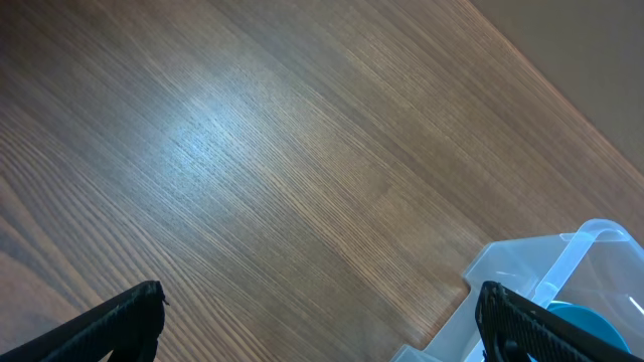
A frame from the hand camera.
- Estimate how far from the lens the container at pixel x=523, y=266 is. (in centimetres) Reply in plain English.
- The distance from the camera to the container at pixel x=523, y=266 is 36.1cm.
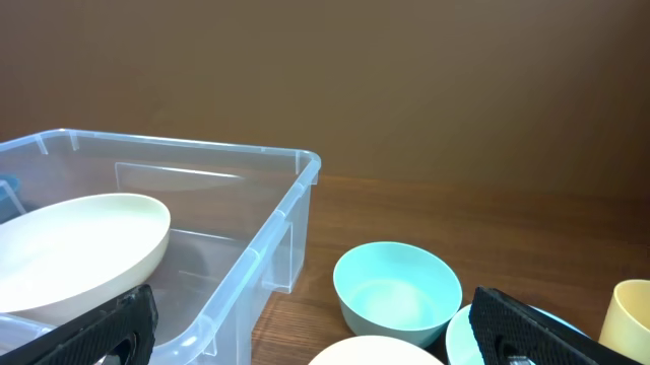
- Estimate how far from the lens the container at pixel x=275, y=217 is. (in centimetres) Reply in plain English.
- The distance from the camera to the container at pixel x=275, y=217 is 24.9cm.
